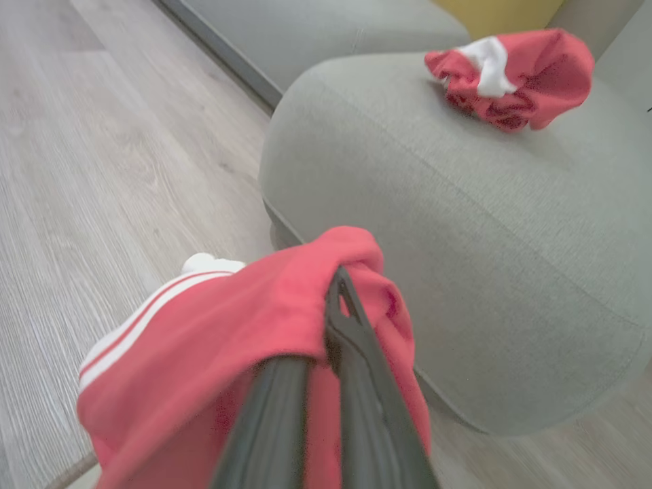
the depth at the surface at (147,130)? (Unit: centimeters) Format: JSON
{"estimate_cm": 76.7}
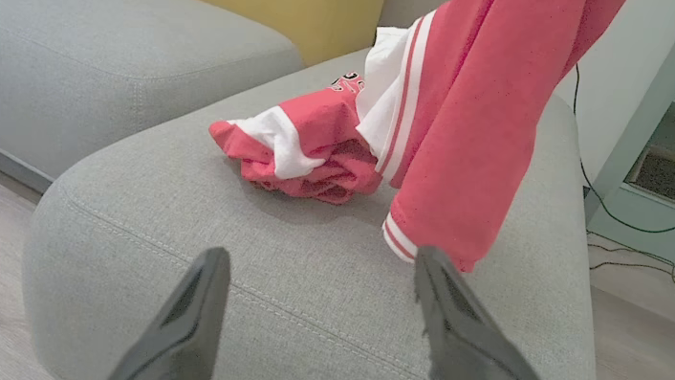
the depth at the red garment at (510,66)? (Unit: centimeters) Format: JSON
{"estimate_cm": 26.8}
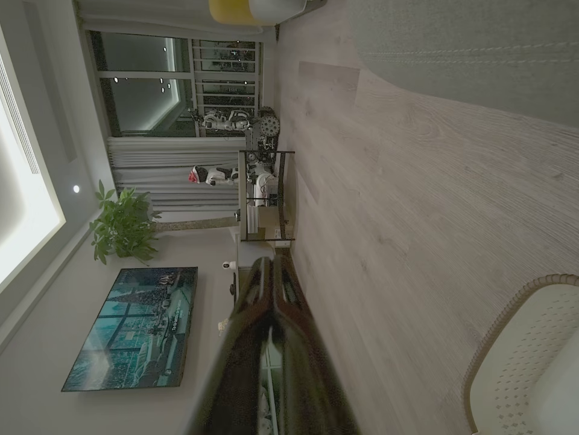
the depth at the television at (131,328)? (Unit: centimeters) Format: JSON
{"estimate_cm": 224.9}
